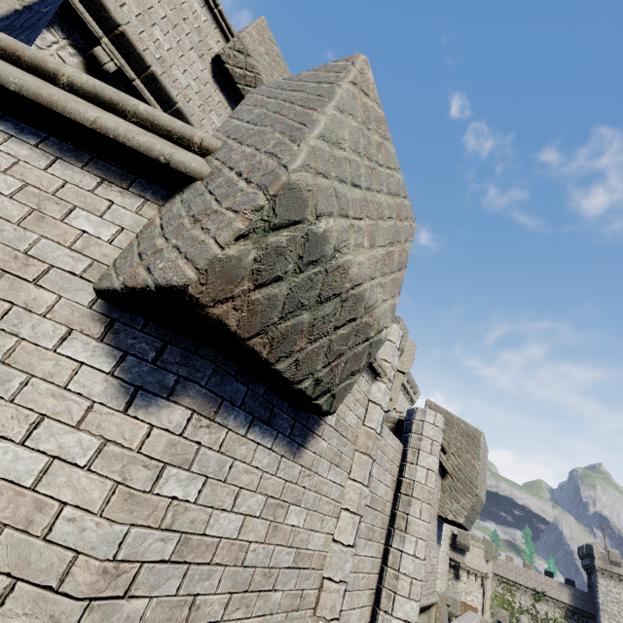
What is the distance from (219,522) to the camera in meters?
1.63

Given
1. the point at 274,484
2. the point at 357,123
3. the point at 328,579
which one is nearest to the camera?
the point at 357,123

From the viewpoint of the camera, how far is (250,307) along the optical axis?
135 cm

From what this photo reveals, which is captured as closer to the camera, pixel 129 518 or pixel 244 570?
pixel 129 518

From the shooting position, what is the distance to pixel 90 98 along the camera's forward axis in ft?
6.50

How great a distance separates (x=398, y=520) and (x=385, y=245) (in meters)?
4.66

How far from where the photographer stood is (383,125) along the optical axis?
2053 mm

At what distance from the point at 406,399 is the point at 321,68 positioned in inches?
2406

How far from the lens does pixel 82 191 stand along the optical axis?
1.77 m

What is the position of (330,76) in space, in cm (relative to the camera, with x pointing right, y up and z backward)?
(11, 136, -181)

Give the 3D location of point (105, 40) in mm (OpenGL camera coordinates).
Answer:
(-3243, 4270, -4906)

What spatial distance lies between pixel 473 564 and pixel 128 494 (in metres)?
49.8

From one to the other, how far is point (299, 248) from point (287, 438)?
1.33 meters

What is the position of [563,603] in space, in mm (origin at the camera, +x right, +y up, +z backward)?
(40896, -47382, -50625)

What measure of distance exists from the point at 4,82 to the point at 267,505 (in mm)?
2834

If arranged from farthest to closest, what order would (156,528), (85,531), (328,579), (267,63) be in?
(267,63)
(328,579)
(156,528)
(85,531)

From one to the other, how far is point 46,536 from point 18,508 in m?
0.15

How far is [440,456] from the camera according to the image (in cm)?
545

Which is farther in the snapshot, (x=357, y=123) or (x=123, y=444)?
(x=357, y=123)

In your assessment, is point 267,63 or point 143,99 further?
point 267,63

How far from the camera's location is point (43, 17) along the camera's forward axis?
268 centimetres

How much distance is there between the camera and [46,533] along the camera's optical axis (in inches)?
45.9

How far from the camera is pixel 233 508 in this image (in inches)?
67.3
